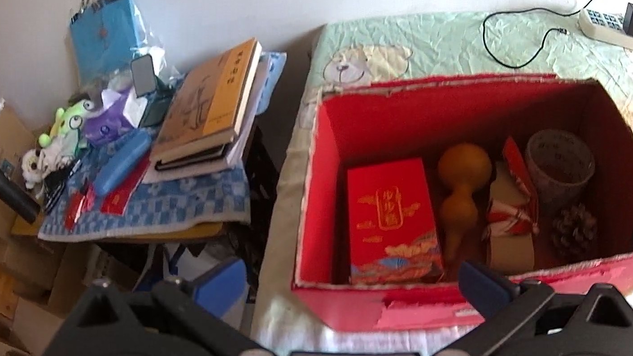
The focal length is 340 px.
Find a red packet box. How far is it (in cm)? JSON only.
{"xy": [390, 213], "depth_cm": 31.4}
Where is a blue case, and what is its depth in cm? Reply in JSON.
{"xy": [121, 164], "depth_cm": 49.6}
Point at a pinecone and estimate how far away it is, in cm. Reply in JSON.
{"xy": [574, 227], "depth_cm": 27.5}
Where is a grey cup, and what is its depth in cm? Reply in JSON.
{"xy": [561, 164], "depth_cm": 35.2}
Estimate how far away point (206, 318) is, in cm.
7.2
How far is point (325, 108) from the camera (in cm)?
31.7
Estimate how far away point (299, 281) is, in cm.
19.8
